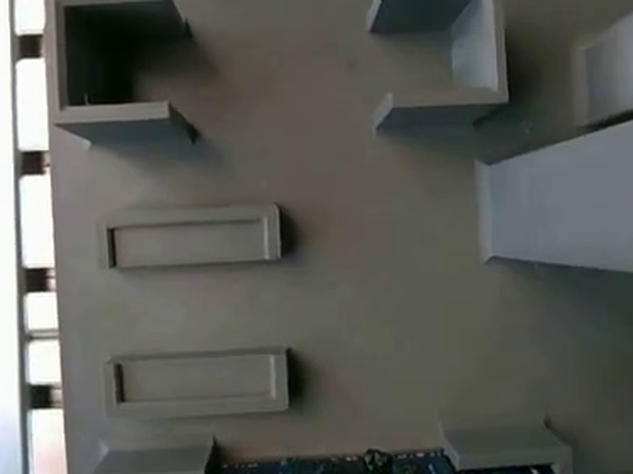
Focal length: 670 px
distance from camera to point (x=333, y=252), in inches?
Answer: 8.7 inches
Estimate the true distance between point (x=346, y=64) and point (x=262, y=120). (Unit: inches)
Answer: 1.3 inches
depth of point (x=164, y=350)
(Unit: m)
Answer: 0.220 meters
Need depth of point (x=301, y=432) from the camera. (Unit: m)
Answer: 0.222 meters
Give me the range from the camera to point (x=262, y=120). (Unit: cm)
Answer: 21.9 centimeters
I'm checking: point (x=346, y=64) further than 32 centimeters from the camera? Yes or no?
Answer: no
